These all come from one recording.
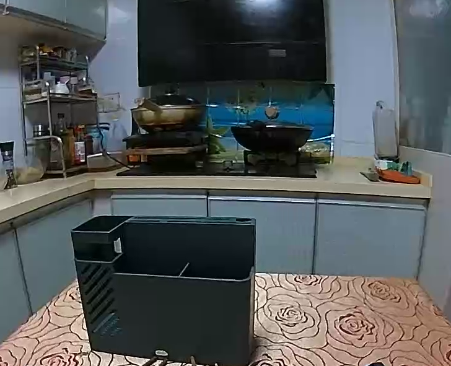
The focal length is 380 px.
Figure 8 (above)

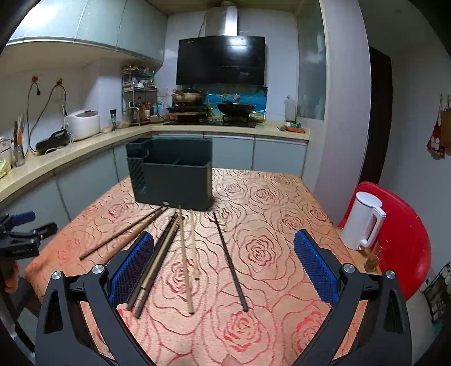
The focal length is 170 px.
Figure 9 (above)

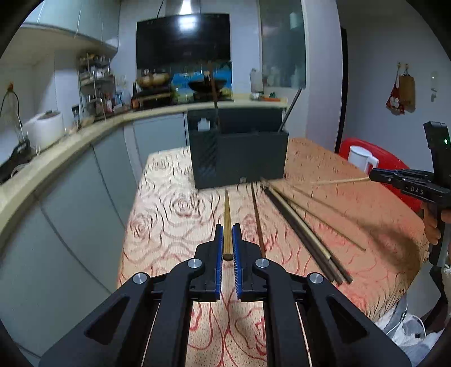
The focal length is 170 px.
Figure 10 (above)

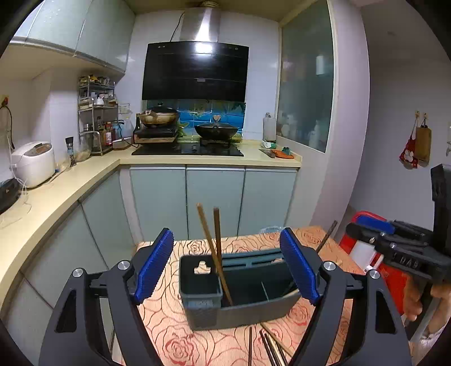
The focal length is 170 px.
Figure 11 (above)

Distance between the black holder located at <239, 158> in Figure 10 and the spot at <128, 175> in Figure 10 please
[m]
1.04m
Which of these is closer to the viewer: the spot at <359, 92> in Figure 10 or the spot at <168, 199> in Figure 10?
the spot at <168, 199> in Figure 10
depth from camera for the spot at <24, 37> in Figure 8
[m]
1.43m
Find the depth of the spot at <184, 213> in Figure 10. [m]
0.31m
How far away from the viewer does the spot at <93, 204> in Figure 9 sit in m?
0.41m
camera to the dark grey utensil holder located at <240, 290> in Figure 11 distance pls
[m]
0.26m
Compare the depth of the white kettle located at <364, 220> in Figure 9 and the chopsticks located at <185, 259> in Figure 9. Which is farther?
the white kettle
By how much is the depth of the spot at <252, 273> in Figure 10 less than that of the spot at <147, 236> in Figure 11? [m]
1.12m
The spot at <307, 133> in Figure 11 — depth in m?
1.04m
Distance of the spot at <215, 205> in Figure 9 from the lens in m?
0.44m
